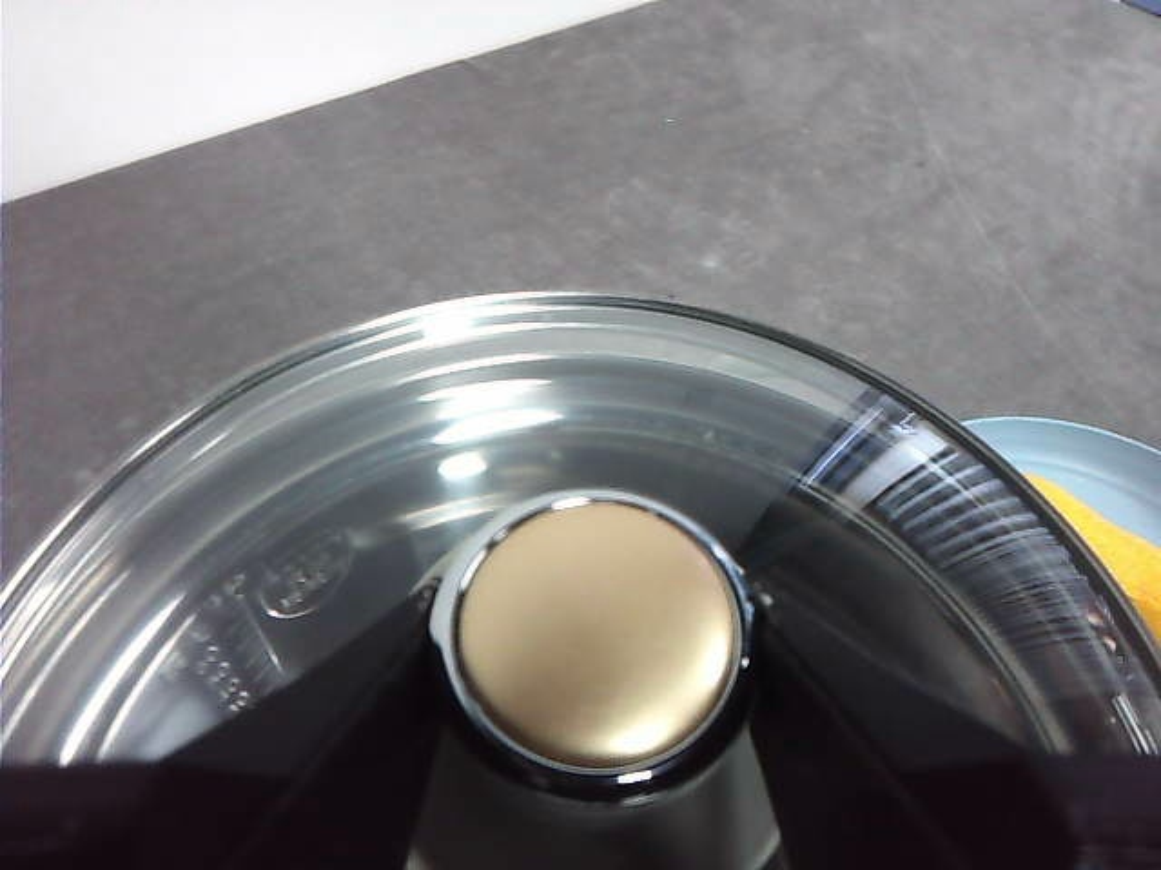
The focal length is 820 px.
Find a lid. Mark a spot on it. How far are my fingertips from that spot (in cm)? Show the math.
Where the fingertips would meet: at (593, 602), depth: about 13.3 cm
Lid: at (292, 508), depth: about 16.5 cm
Forward = object depth - fingertip depth = 16.5 - 13.3 = 3.2 cm
Right of the fingertips: about -6.0 cm
Down from the fingertips: about -1.2 cm
Distance = sqrt(forward^2 + right^2 + down^2) = sqrt(3.2^2 + (-6.0)^2 + (-1.2)^2) = 6.9 cm
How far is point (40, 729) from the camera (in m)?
0.14
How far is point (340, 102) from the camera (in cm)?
57.3
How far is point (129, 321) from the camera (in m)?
0.43
